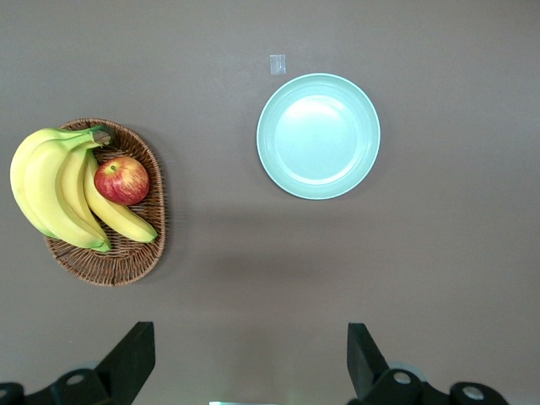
Q1. distance camera the red apple
A1. The camera is 486 mm from the red apple.

Q2. Any idea how wide the pale mint plate is?
A2. It's about 197 mm across.

